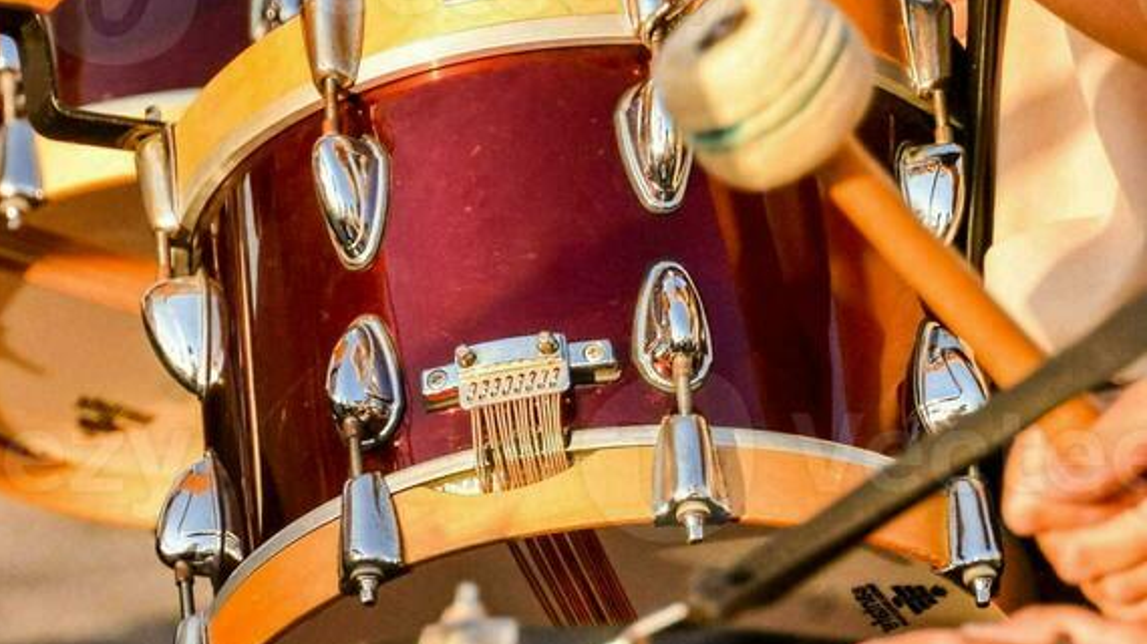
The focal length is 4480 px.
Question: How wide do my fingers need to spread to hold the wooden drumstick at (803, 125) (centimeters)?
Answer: It measures about 5 cm.

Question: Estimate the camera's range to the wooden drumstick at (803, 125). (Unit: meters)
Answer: 1.44 m, roughly.

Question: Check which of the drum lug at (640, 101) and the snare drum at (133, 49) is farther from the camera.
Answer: That's the snare drum.

